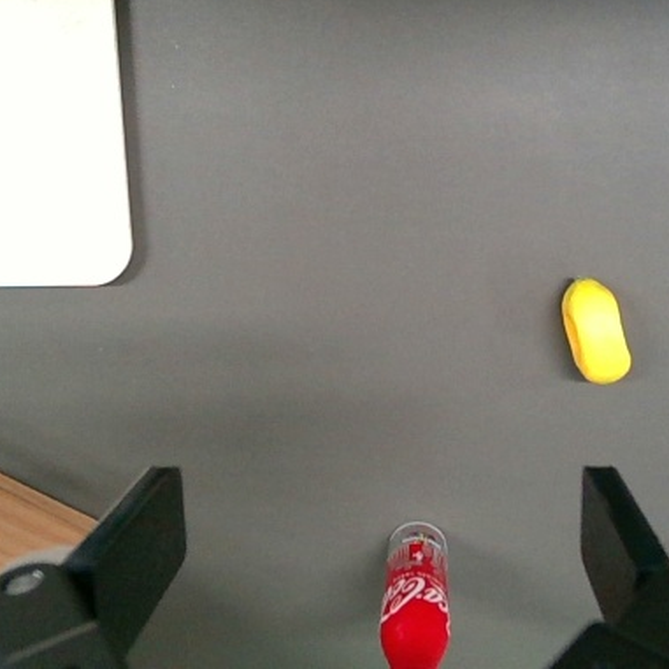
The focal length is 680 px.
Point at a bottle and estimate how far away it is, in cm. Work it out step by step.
Pixel: (413, 611)
Edge pixels: (383, 595), (448, 595)
Apparent size = 448 - 383 = 65 px
Actual size: about 5.0 cm
Distance = focal length * actual size / apparent size = 680 * 5.0 / 65 = 52.3 cm
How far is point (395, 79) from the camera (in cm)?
55.2
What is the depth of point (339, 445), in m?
0.593
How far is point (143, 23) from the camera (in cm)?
54.4
